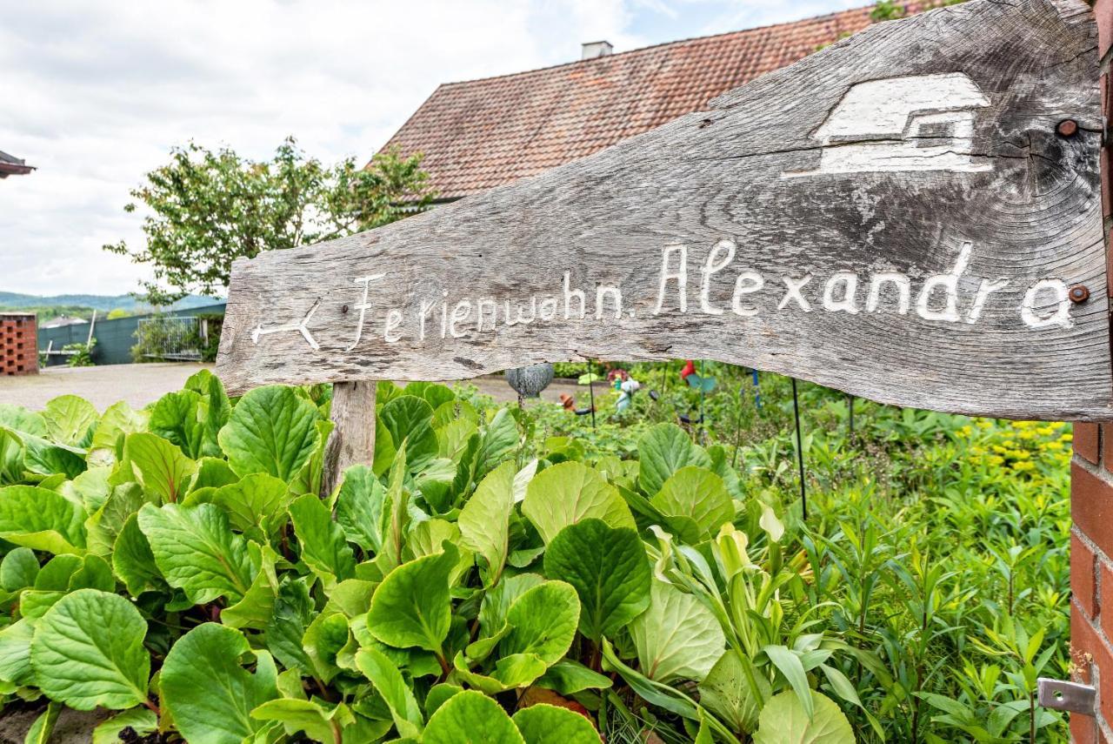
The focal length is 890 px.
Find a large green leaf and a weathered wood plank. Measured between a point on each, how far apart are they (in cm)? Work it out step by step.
Large green leaf: pixel (489, 518), depth ≈ 119.3 cm
Weathered wood plank: pixel (349, 431), depth ≈ 156.9 cm
Gap in the image plane ≈ 28.8 cm
Depth gap = 156.9 - 119.3 = 37.6 cm
Total distance = sqrt(gap in the image plane^2 + depth gap^2) = sqrt(28.8^2 + 37.6^2) = 47.4 cm
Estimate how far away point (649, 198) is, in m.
1.326
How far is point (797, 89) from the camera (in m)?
1.241
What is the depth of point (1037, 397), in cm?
104.1
